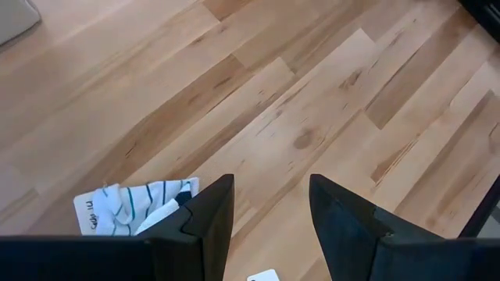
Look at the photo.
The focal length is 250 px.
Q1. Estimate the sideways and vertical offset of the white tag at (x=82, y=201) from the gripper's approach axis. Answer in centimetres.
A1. 19.1 cm to the left, 9.5 cm down

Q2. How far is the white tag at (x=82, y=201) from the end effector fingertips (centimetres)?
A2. 25.1 cm

